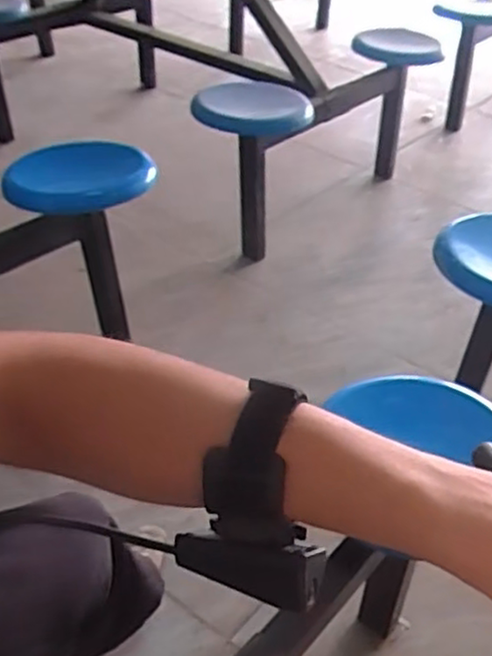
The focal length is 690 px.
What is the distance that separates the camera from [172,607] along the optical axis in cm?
110.6

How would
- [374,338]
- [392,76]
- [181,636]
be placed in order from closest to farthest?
1. [181,636]
2. [374,338]
3. [392,76]

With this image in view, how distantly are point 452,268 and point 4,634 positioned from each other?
908 millimetres

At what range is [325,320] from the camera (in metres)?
1.774

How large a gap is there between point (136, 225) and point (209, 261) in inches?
10.64

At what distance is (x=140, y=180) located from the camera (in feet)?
4.582

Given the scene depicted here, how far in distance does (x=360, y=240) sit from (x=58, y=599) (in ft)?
5.664

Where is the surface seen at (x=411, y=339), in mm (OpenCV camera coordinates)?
(413, 30, 1670)

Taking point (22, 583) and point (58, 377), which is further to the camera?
point (22, 583)

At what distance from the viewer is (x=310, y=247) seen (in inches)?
83.11

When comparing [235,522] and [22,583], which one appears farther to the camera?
[22,583]

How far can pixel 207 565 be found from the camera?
32.9 centimetres

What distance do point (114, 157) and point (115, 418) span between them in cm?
120.0

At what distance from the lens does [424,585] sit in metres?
1.124

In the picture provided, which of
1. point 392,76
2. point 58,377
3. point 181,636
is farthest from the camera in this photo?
point 392,76

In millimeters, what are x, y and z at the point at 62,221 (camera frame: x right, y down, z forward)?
(-345, -199, 1410)

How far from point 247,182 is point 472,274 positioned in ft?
2.869

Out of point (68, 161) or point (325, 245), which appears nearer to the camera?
point (68, 161)

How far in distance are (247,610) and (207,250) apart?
1145 millimetres

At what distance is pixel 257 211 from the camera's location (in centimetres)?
193.8

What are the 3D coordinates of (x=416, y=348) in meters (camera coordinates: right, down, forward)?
(0.426, 0.052, 1.674)

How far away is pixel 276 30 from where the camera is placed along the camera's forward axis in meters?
1.967

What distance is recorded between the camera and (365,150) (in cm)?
251.0
